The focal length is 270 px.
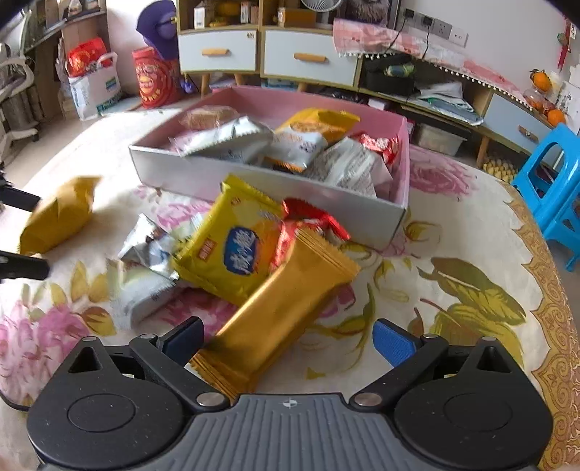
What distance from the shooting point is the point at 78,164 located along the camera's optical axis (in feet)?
0.911

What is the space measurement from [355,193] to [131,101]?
5.599ft

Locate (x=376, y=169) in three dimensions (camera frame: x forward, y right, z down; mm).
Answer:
(211, 71, -73)

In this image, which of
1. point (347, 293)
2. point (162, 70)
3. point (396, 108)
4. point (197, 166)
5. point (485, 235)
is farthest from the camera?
point (162, 70)

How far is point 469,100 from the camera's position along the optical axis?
80.9 cm

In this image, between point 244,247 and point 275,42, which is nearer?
point 244,247

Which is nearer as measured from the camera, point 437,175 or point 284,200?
point 284,200

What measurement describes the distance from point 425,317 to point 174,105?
1428 mm

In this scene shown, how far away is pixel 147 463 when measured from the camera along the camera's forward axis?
0.032m

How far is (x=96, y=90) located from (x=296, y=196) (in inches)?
66.47

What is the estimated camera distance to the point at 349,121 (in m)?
0.265

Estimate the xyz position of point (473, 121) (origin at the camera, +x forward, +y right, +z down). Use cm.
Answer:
(78.2, 71.9, -52.9)

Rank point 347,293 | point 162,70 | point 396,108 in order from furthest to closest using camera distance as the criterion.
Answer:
point 162,70 > point 396,108 > point 347,293

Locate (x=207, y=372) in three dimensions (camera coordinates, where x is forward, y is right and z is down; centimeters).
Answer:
(12.7, -4.4, 6.1)

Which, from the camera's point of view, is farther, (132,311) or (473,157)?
(473,157)

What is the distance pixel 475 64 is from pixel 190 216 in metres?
1.179

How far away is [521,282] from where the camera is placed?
196 mm

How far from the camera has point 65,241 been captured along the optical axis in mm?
194

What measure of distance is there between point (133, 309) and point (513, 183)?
1284 millimetres

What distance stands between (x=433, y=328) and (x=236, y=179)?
17.7cm

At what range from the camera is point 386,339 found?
111mm

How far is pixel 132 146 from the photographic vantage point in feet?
0.691

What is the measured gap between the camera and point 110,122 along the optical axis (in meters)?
0.357
